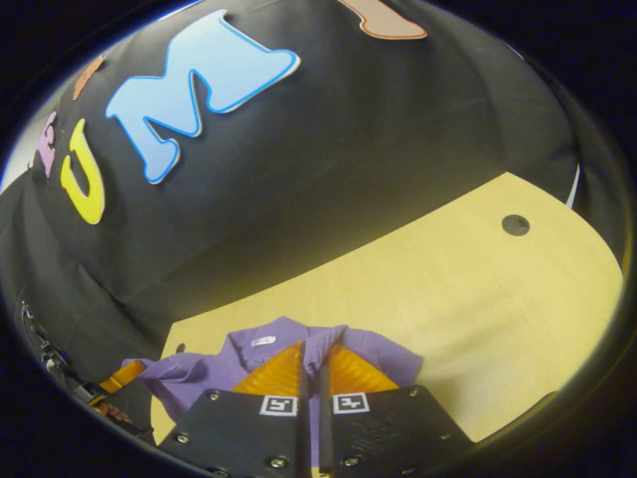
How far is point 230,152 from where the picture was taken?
It's roughly 0.287 m from the lens.
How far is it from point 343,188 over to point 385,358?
About 0.290 m, straight-line.
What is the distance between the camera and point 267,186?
Around 0.329 m.
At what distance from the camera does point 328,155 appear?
Somewhere near 0.302 m.
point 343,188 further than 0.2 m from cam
Yes.
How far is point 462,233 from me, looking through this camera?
Roughly 0.309 m.
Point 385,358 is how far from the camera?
0.214 m or so.
